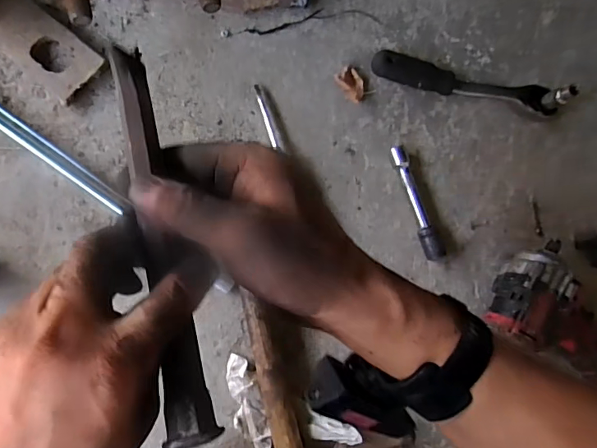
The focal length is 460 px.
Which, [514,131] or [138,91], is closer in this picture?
[138,91]

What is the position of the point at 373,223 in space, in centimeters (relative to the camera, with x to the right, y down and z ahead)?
(9.3, -0.1, 59.3)

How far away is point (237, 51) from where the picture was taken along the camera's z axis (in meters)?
0.59

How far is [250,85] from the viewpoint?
58.2 centimetres

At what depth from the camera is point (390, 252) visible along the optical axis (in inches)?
23.24

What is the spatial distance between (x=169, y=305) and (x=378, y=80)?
1.667 ft

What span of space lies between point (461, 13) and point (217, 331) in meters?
0.53

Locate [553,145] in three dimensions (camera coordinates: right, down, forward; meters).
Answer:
(0.334, -0.103, 0.640)

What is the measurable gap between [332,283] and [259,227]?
4.5 centimetres

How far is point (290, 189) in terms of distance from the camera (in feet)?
0.73

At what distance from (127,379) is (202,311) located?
37.9 centimetres

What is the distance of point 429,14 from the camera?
2.083ft

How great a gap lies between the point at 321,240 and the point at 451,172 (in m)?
0.44

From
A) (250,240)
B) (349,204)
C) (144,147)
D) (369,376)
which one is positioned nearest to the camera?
(250,240)

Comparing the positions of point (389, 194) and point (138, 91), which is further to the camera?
point (389, 194)

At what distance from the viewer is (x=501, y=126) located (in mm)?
632

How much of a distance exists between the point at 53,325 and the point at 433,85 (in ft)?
1.79

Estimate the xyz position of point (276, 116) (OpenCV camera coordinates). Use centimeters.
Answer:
(-2.9, -13.6, 58.4)

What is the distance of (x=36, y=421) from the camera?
0.520ft

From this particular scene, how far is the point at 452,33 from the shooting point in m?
0.64

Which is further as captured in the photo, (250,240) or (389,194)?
(389,194)

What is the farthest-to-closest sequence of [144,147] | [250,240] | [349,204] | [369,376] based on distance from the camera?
[349,204] → [369,376] → [144,147] → [250,240]

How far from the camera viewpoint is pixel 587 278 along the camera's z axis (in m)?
0.64
